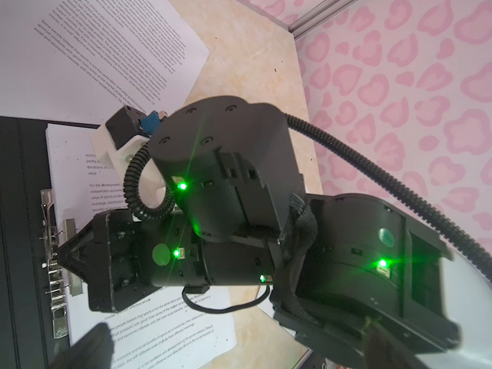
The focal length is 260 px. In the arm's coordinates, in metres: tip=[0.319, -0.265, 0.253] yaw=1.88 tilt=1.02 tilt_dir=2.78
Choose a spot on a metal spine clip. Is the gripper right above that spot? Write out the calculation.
Metal spine clip: at (56, 291)
Going straight down, the gripper lands at: (105, 306)
Error right in the image ≈ 0.000 m
Error up in the image ≈ 0.001 m
Image right, in the arm's axes = (cos(yaw), sin(yaw)) = (cos(1.88), sin(1.88)) = (-0.304, 0.953)
Image up, in the arm's axes = (-sin(yaw), cos(yaw)) = (-0.953, -0.304)
Move = error right × image right + error up × image up = 0.000 × (-0.304, 0.953) + 0.001 × (-0.953, -0.304) = (-0.001, 0.000) m
Target = tip + move = (0.319, -0.265) + (-0.001, 0.000) = (0.318, -0.265) m
Length of the move = √((-0.001)² + 0.000²) = 0.001 m
Lined up (within 0.02 m)? 0.001 < 0.02, so yes
